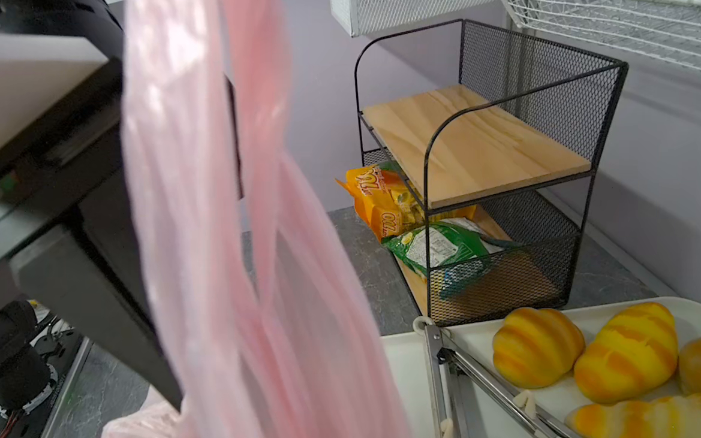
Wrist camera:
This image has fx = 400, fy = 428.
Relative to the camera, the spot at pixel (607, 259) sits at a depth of fifty-five centimetres.
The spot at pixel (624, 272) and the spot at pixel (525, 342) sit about twenty-one centimetres from each other.
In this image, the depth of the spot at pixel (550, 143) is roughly forty-five centimetres.
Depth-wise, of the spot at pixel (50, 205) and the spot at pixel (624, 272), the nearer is the spot at pixel (50, 205).
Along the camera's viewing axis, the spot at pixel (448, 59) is sixty-eight centimetres out.
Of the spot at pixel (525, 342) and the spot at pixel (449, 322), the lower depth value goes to the spot at pixel (525, 342).
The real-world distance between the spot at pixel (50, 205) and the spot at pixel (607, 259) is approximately sixty-one centimetres.
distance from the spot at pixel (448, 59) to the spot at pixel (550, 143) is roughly twenty-nine centimetres
